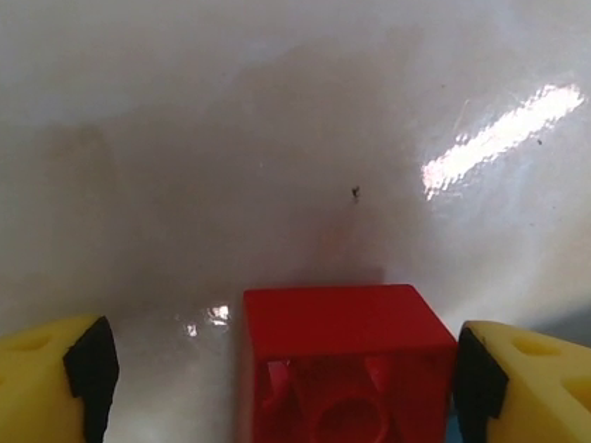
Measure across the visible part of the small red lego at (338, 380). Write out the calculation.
Real size ≈ 3.3 cm
Endpoints: (245, 380), (450, 380)
Size in pixels = 450 - 245 = 205 px
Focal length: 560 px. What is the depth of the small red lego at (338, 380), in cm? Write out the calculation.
Distance from the camera = focal length × real size / size in pixels = 560 × 3.3 / 205 = 9.0 cm
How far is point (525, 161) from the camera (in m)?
0.105
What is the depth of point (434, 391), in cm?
8.9
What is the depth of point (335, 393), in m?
0.086
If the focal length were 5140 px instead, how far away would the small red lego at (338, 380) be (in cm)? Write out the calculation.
Distance from the camera = focal length × real size / size in pixels = 5140 × 3.3 / 205 = 82.7 cm
